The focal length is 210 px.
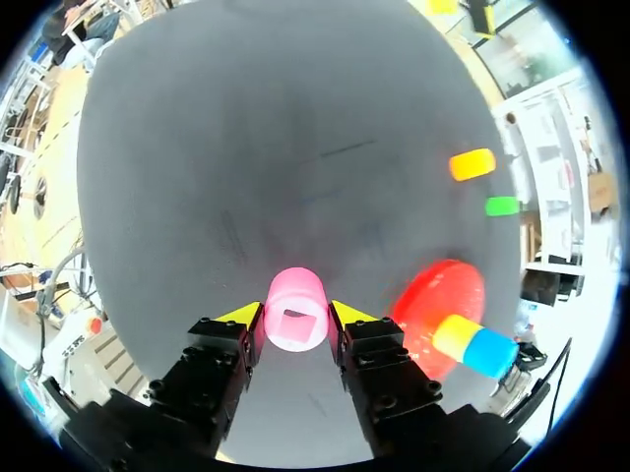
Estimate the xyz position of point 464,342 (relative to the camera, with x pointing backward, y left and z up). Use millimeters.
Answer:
(-133, -155, -109)

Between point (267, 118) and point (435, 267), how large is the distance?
223mm

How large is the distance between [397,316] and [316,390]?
120mm

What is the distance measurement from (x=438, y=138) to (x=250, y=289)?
0.26m

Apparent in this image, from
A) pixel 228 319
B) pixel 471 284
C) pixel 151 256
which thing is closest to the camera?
pixel 228 319

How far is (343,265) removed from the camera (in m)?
0.17

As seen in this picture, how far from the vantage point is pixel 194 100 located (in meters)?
0.15

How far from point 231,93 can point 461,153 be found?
0.27m

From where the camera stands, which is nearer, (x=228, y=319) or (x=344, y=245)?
(x=228, y=319)

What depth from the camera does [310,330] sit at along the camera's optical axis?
0.353ft

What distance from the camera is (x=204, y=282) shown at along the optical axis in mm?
159

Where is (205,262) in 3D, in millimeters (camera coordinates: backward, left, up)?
(-159, 82, -27)

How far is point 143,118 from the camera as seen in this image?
0.14 meters

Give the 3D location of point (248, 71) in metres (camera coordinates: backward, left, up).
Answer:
(-0.156, 0.054, 0.157)

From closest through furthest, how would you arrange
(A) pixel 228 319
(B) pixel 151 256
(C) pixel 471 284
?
(A) pixel 228 319, (B) pixel 151 256, (C) pixel 471 284

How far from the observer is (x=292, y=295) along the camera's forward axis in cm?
11.0

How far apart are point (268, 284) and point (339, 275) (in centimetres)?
6.1

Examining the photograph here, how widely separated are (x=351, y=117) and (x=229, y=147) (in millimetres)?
114

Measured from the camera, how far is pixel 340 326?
0.09m

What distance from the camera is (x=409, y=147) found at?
182mm

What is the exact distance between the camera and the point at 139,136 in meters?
0.14

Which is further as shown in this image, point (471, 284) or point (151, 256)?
point (471, 284)
